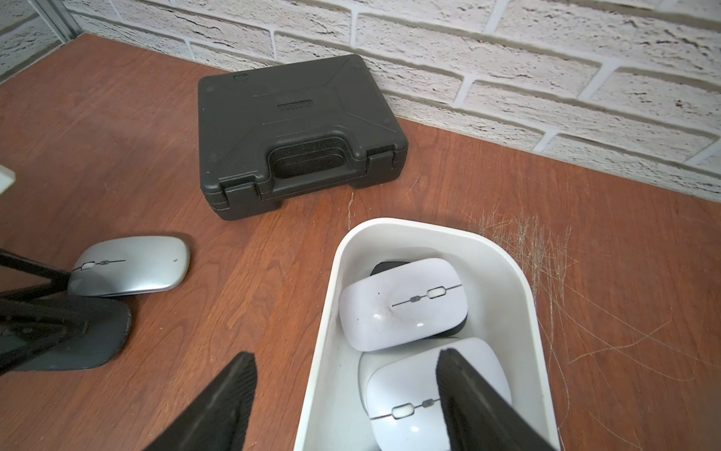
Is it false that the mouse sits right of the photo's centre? yes
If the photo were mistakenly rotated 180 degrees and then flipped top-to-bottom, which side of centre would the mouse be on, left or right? right
